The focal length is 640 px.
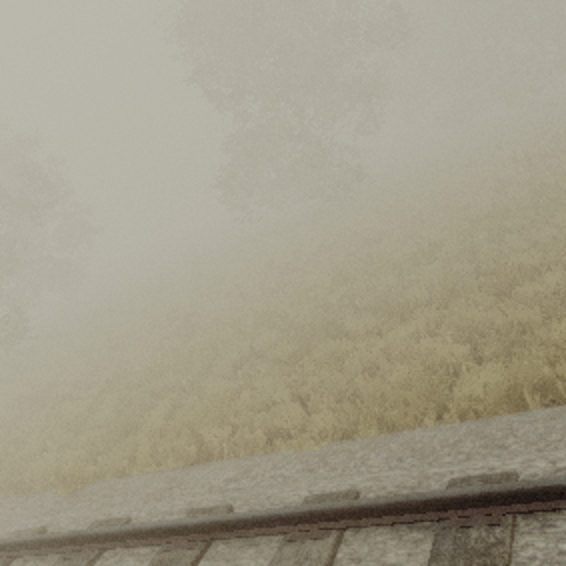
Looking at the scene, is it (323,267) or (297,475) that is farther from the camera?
(323,267)

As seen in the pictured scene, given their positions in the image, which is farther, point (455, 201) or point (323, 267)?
point (455, 201)

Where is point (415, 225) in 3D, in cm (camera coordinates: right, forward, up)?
(367, 1848, 170)

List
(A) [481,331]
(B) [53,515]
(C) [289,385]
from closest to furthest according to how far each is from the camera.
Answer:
(B) [53,515] → (A) [481,331] → (C) [289,385]

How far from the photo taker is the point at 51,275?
1312 inches

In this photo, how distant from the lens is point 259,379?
38.5 feet

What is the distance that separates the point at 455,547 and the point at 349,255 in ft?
51.0

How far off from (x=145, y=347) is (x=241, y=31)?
1731 centimetres

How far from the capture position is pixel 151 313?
75.7ft

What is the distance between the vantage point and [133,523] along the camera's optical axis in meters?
7.16

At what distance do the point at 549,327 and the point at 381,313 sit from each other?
4.31 metres

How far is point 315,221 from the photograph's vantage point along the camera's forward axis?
30.3 metres

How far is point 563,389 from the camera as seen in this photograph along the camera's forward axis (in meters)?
7.42

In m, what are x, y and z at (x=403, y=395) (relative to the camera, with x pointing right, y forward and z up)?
(1.45, 8.17, -1.36)

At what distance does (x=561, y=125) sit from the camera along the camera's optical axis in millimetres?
29141

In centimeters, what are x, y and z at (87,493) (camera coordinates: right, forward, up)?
(-277, 890, -291)

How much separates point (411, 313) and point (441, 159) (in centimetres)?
2411

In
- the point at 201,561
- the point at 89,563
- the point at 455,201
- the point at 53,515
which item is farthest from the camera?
the point at 455,201

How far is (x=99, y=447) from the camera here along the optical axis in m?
11.0

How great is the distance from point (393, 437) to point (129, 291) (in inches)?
1058
